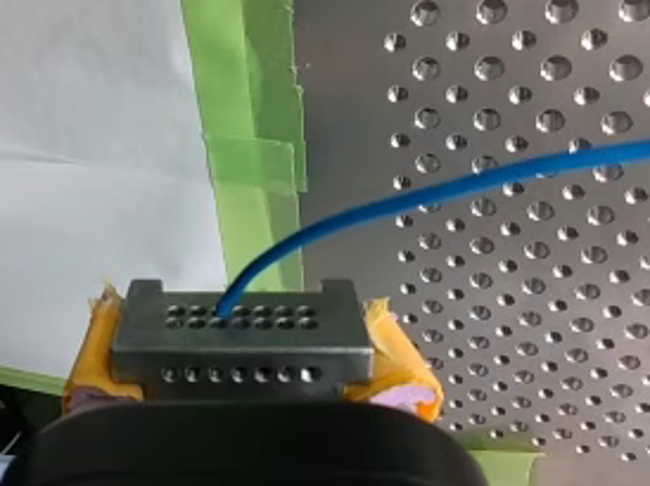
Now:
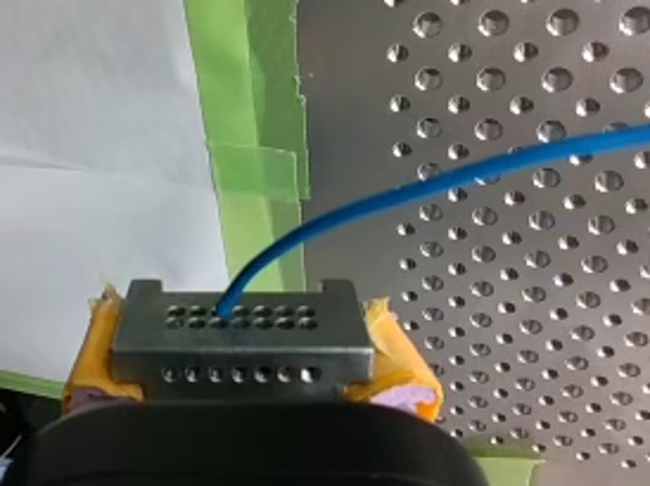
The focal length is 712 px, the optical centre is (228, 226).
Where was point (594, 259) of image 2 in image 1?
[593, 250]
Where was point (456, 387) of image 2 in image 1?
[455, 380]
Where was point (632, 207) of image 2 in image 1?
[632, 197]
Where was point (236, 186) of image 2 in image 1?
[232, 178]
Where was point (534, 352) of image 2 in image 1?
[534, 344]
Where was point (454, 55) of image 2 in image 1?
[452, 44]
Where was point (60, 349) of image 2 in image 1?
[58, 345]
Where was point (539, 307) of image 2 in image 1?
[539, 299]
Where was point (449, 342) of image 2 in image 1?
[448, 335]
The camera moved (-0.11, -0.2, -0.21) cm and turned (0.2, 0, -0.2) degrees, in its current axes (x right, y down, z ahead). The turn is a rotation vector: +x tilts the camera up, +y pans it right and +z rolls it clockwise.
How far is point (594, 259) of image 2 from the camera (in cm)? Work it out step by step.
Same point in image 1: (593, 250)
Lens distortion: small
With the camera's turn undone = (593, 250) rotated by (-0.2, 0, 0.2) degrees = (593, 254)
Shift in y = 254 − 259 = -5 px, too small to triangulate
Depth ≈ 27.9 cm
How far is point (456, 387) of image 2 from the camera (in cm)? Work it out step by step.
Same point in image 1: (455, 380)
Lens distortion: small
With the camera's turn undone = (455, 380) rotated by (-0.2, 0, 0.2) degrees = (455, 383)
Shift in y = 383 − 387 = -4 px, too small to triangulate
Depth ≈ 35.7 cm
